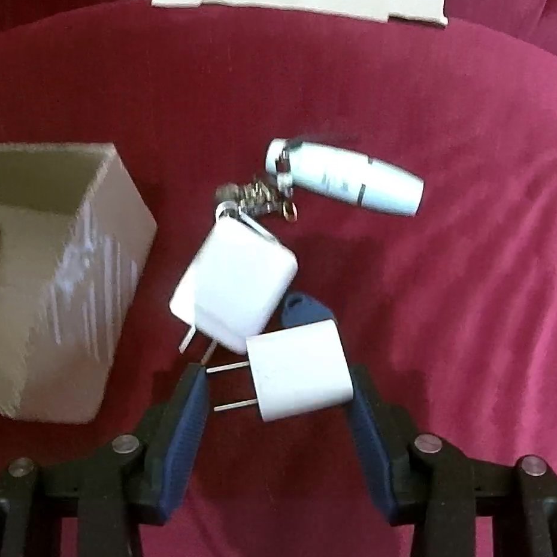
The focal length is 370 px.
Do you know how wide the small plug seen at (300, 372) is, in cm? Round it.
3 centimetres
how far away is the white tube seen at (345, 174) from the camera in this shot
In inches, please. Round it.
7 inches
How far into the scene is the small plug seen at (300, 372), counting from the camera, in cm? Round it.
11 centimetres
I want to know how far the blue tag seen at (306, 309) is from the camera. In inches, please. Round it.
7 inches
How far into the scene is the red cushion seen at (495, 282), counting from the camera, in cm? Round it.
19 centimetres
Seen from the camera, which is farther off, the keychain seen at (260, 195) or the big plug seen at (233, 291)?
the keychain
